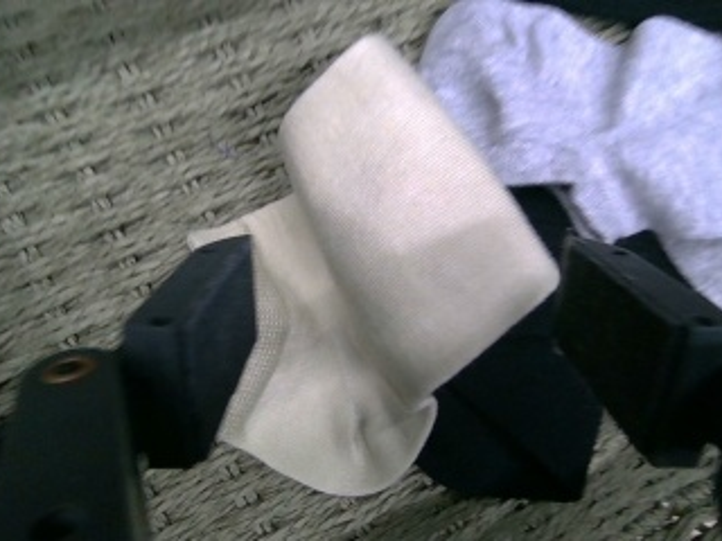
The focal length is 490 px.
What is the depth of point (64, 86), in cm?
14.6
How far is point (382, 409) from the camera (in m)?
0.149
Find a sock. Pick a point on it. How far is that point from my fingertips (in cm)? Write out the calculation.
Where the fingertips would meet: pixel (420, 279), depth ≈ 11.2 cm
Sock: pixel (404, 267), depth ≈ 11.5 cm
Ahead = object depth - fingertip depth = 11.5 - 11.2 = 0.3 cm
Right of the fingertips ≈ -0.3 cm
Down from the fingertips ≈ -0.3 cm
Straight-line distance = √(ahead² + right² + down²) = √(0.3² + (-0.3)² + (-0.3)²) = 0.5 cm
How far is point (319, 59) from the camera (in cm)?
15.6
